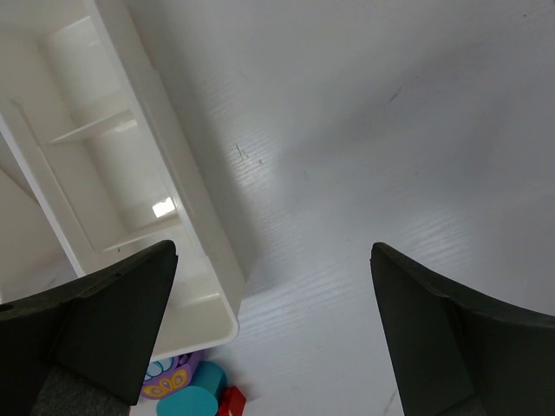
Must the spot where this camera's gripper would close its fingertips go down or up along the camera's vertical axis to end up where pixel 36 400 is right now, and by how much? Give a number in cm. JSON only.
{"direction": "down", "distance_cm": 2.2}

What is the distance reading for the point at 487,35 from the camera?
0.226 m

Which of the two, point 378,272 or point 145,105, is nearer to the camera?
point 378,272

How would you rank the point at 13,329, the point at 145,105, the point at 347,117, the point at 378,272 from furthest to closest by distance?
the point at 347,117 → the point at 145,105 → the point at 378,272 → the point at 13,329

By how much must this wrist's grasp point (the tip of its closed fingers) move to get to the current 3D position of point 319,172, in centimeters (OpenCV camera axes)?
(3.2, -4.5, 11.4)

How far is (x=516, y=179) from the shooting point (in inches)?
9.74

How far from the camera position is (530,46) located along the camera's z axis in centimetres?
22.4

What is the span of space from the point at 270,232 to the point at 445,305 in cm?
20.7

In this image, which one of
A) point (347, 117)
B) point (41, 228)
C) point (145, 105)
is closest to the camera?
point (145, 105)

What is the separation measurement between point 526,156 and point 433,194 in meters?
0.069

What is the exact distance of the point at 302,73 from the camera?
246mm

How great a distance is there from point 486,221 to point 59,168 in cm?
32.1

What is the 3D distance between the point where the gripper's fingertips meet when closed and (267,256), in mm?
140

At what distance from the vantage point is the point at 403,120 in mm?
246

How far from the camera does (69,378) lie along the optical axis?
7.8cm

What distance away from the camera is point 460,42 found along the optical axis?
0.229 metres

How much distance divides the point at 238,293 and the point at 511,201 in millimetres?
218

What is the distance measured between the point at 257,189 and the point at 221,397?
0.653 feet

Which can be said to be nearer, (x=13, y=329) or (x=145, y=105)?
(x=13, y=329)

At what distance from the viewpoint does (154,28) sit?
24.9cm

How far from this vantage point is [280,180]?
0.880 ft

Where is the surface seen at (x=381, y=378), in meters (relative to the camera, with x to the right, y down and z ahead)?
(0.088, 0.157, 0.306)

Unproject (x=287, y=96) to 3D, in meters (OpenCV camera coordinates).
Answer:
(0.002, -0.080, 0.251)

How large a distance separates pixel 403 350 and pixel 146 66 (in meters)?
0.240

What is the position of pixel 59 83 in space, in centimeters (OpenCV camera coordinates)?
(-17.8, -9.6, 26.5)

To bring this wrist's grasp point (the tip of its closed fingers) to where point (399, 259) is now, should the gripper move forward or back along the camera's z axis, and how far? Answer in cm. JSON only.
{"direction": "back", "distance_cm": 3.1}

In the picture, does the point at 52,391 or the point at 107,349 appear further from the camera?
the point at 107,349
